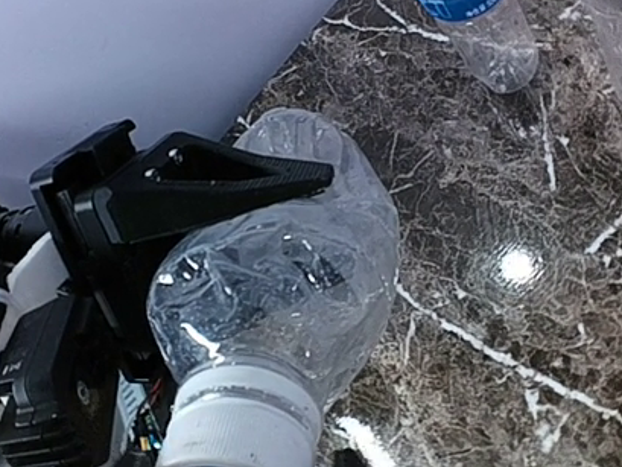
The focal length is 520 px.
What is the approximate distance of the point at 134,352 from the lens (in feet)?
0.63

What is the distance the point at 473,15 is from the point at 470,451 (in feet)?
0.95

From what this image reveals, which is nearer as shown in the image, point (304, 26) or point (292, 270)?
point (292, 270)

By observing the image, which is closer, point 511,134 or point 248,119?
point 511,134

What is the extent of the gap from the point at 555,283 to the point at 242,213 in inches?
9.93

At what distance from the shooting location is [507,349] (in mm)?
334

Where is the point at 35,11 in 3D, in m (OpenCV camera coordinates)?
(-0.286, -0.236, 0.461)

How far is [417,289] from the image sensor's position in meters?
0.39

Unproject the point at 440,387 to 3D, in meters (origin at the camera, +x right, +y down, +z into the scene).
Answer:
(0.093, 0.108, 0.352)

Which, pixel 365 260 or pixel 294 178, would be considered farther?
pixel 294 178

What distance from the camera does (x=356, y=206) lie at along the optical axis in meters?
0.17

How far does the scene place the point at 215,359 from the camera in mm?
110

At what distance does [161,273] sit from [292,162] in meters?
0.07

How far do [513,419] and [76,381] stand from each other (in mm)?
283

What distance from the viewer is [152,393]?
513mm

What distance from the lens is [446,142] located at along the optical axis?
42.8 centimetres

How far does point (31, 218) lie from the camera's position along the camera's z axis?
0.20 metres

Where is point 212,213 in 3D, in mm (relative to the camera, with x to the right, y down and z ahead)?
(-32, -6, 169)

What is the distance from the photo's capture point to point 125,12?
51.7 centimetres

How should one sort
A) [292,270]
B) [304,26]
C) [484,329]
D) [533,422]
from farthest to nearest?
[304,26]
[484,329]
[533,422]
[292,270]

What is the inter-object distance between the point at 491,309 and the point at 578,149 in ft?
0.44

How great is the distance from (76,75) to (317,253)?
50.2 centimetres

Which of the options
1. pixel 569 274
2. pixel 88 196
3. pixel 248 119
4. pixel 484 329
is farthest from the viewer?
pixel 248 119
